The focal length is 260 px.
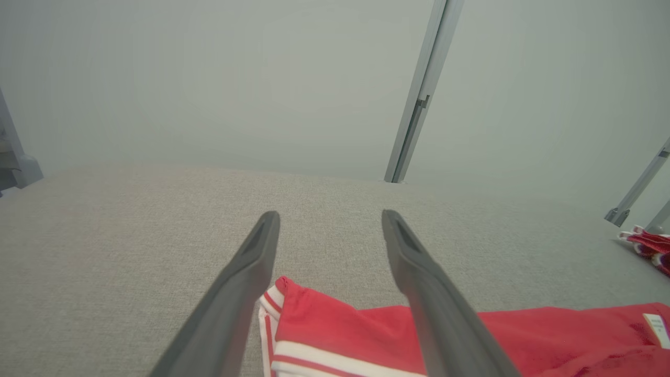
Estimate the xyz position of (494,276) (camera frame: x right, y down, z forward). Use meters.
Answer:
(0.175, 0.102, 0.277)

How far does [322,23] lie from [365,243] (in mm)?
516

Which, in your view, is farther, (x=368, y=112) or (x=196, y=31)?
(x=368, y=112)

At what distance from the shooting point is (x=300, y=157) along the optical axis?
28.58 inches

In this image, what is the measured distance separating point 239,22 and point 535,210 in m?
0.703

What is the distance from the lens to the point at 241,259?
77mm

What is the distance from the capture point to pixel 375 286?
23.8 cm

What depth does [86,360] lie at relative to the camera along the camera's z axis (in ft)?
0.509

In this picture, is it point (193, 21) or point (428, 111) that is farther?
point (428, 111)

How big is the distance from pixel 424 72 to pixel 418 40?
0.082 meters

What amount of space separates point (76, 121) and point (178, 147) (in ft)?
0.765

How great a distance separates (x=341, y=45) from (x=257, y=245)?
62.5 centimetres

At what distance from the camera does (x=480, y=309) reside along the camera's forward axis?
0.234 metres

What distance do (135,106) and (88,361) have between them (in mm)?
616

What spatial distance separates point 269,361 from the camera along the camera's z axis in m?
0.170

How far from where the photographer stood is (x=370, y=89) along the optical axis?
2.173 feet

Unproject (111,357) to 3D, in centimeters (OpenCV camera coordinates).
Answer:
(-14.4, 11.4, 15.9)

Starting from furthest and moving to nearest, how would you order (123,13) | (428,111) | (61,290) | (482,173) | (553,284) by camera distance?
(482,173), (428,111), (123,13), (553,284), (61,290)

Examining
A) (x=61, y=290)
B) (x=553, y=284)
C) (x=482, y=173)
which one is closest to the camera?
(x=61, y=290)

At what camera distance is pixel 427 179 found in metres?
0.836

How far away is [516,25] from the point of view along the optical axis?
2.083 feet

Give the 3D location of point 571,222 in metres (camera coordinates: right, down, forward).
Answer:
(0.427, 0.071, 0.447)

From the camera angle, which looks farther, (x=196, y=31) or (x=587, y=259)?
(x=196, y=31)
